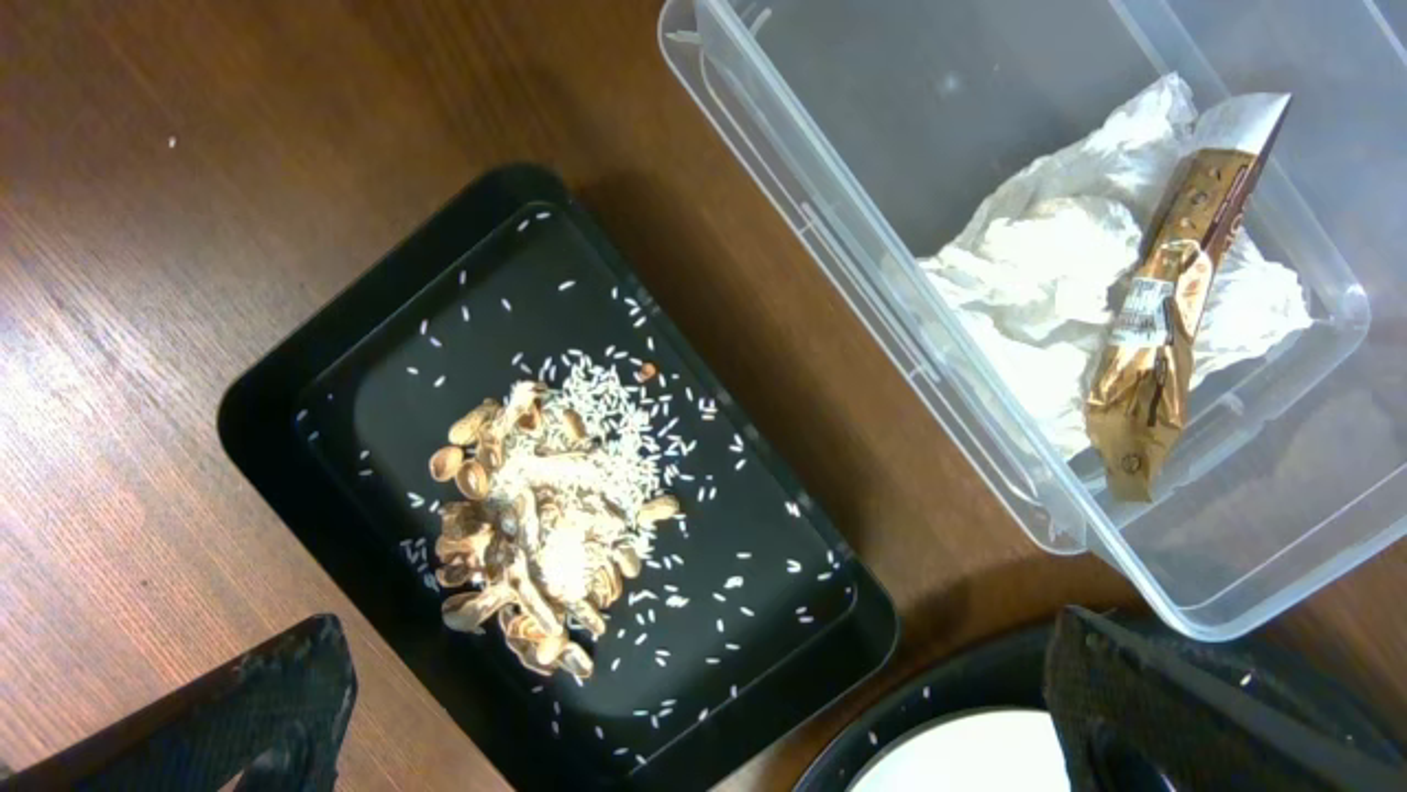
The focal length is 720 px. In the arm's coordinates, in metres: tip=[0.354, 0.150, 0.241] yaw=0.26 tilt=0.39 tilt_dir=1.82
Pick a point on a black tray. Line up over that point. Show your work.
Black tray: at (506, 284)
Where the gripper would land: (699, 433)
Error right in the picture: about -0.090 m
Error up in the picture: about 0.069 m
Picture right, in the arm's axes = (cos(yaw), sin(yaw)) = (cos(0.26), sin(0.26)) = (0.966, 0.257)
Picture up, in the arm's axes = (-sin(yaw), cos(yaw)) = (-0.257, 0.966)
Move = error right * picture right + error up * picture up = -0.090 * (0.966, 0.257) + 0.069 * (-0.257, 0.966) = (-0.105, 0.044) m
New position = tip + move = (0.354, 0.150) + (-0.105, 0.044) = (0.249, 0.194) m
Distance to move = sqrt((-0.105)^2 + 0.044^2) = 0.114 m
Already lined up (within 0.02 m)? 0.114 >= 0.02, so no
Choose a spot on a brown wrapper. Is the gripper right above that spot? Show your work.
Brown wrapper: at (1135, 405)
Where the gripper would land: (699, 433)
Error right in the picture: about 0.186 m
Error up in the picture: about 0.018 m
Picture right, in the arm's axes = (cos(yaw), sin(yaw)) = (cos(0.26), sin(0.26)) = (0.966, 0.257)
Picture up, in the arm's axes = (-sin(yaw), cos(yaw)) = (-0.257, 0.966)
Move = error right * picture right + error up * picture up = 0.186 * (0.966, 0.257) + 0.018 * (-0.257, 0.966) = (0.175, 0.065) m
New position = tip + move = (0.354, 0.150) + (0.175, 0.065) = (0.529, 0.215) m
Distance to move = sqrt(0.175^2 + 0.065^2) = 0.187 m
Lined up (within 0.02 m)? 0.187 >= 0.02, so no
